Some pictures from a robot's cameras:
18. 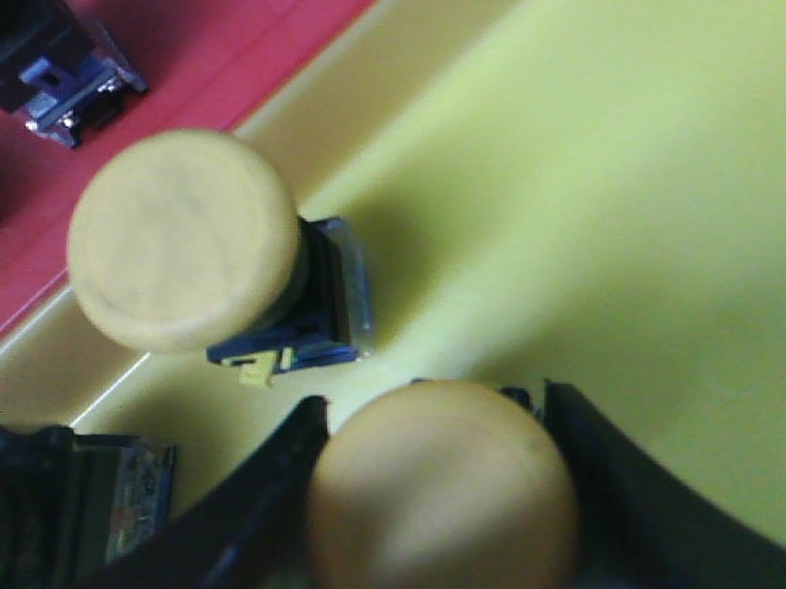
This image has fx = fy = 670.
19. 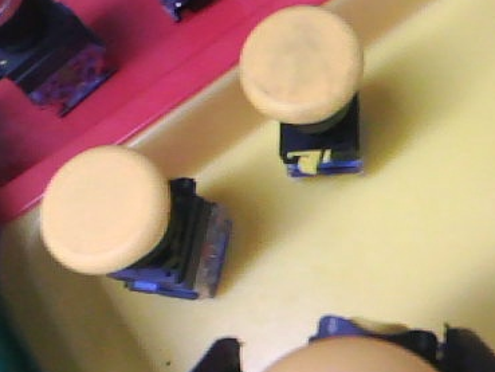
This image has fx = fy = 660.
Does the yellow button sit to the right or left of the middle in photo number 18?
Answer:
Left.
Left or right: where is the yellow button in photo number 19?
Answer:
Left.
